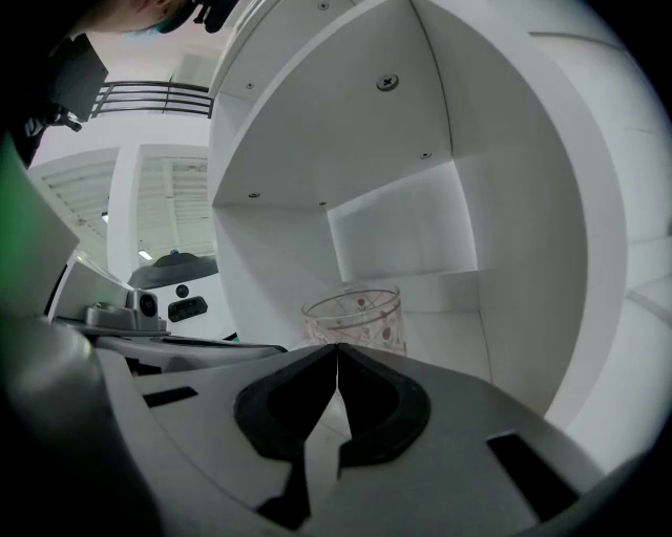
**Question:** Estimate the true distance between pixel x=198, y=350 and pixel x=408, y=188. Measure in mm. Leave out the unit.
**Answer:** 325

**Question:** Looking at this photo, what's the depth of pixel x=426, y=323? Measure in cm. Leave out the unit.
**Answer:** 22.2

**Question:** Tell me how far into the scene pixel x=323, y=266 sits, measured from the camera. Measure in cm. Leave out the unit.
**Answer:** 31.4

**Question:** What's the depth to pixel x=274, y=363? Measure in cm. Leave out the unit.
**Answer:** 7.5

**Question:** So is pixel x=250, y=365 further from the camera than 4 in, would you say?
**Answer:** No.

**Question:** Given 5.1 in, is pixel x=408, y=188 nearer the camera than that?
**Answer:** No.

